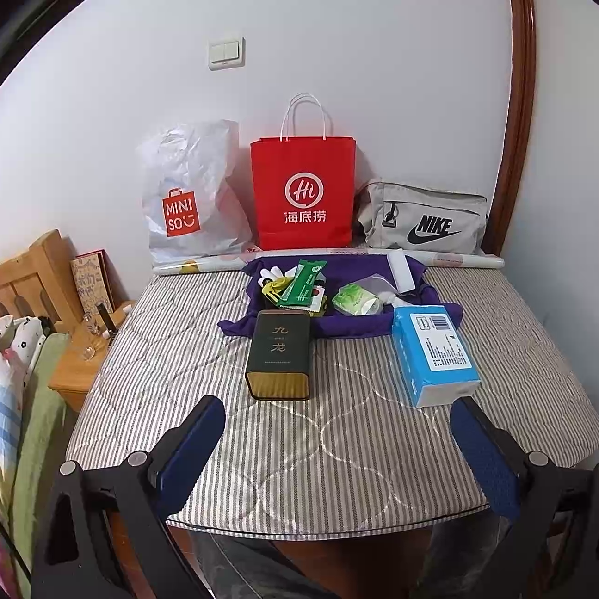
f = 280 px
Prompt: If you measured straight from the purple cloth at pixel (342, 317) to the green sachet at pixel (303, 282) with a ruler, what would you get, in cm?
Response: ~10.0 centimeters

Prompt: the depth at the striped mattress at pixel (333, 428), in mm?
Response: 348 millimeters.

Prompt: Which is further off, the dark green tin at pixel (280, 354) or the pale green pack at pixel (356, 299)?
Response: The farther one is the pale green pack.

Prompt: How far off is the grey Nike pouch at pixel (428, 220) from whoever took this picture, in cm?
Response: It's roughly 63.5 centimeters from the lens.

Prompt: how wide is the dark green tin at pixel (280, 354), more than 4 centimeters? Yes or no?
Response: yes

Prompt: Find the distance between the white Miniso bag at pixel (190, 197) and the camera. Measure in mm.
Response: Looks like 497 millimeters.

